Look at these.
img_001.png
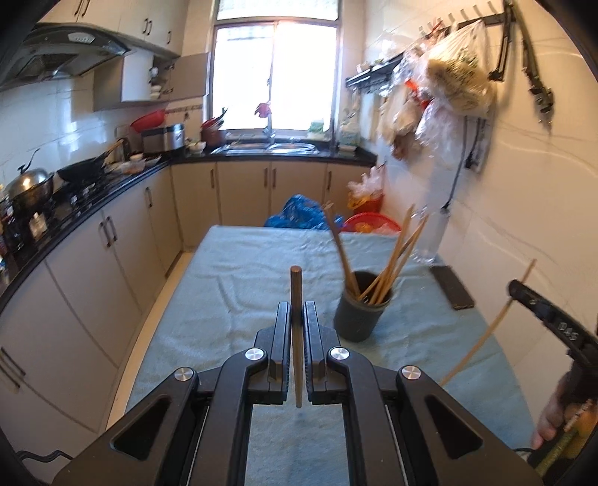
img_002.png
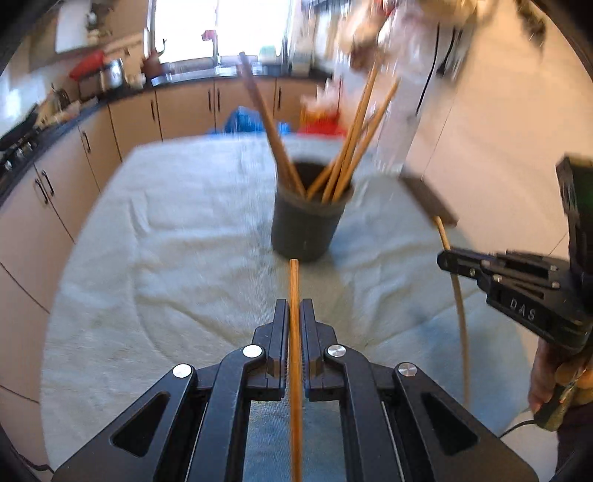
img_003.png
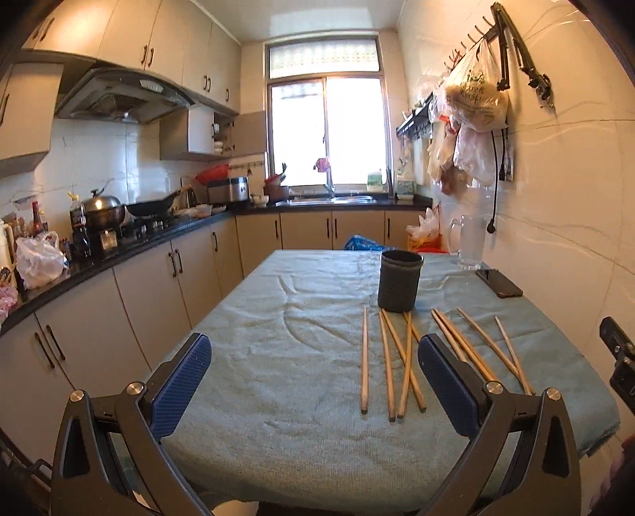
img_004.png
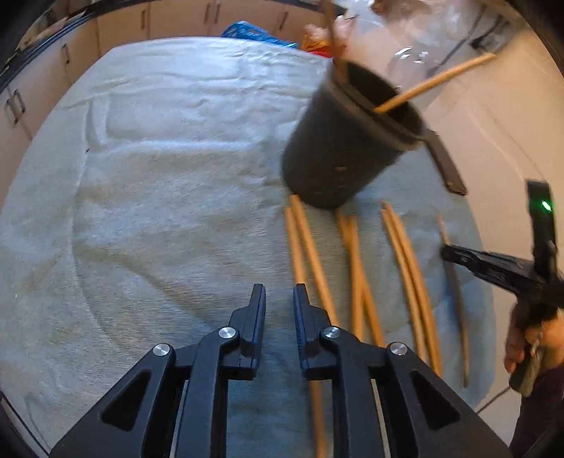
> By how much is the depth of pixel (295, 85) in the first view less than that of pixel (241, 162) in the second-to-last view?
47.9 cm
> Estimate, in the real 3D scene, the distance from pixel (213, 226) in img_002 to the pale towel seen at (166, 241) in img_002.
Approx. 6.9 cm
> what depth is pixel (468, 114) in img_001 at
Approx. 46.8 cm
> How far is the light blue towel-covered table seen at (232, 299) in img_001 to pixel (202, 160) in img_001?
Approx. 128.2 cm
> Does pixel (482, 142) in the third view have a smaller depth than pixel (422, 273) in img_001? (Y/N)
N
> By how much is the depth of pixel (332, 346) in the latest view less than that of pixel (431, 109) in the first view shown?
50.8 cm
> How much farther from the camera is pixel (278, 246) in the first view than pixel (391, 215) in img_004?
40.0 cm
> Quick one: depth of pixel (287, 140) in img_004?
Approx. 20.4 cm
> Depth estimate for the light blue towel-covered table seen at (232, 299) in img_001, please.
Approx. 43.4 cm
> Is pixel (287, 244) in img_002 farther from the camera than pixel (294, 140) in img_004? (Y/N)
Y
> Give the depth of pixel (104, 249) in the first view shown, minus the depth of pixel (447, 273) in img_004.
56.4 cm
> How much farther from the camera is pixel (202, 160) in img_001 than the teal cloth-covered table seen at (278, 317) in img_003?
95.2 cm
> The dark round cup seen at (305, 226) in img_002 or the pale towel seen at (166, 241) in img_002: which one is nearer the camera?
The dark round cup
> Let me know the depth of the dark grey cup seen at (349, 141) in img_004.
Approx. 11.9 cm
